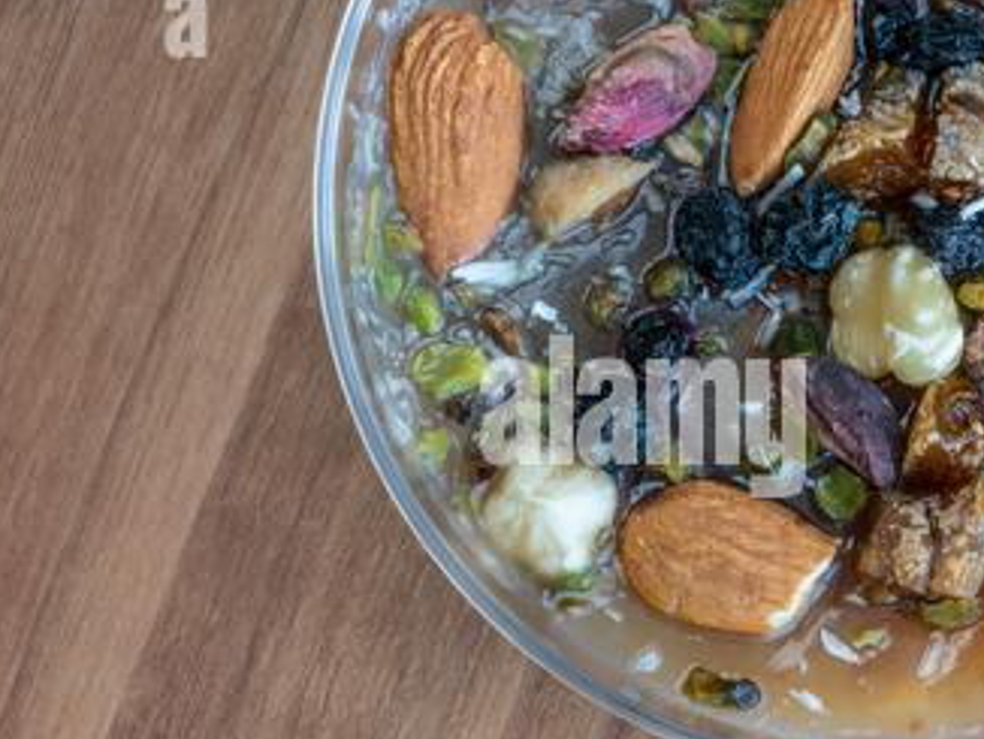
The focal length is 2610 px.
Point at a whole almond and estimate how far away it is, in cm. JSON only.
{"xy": [457, 137], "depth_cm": 24.3}
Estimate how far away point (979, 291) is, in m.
0.242
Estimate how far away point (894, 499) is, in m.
0.243
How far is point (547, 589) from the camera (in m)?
0.250
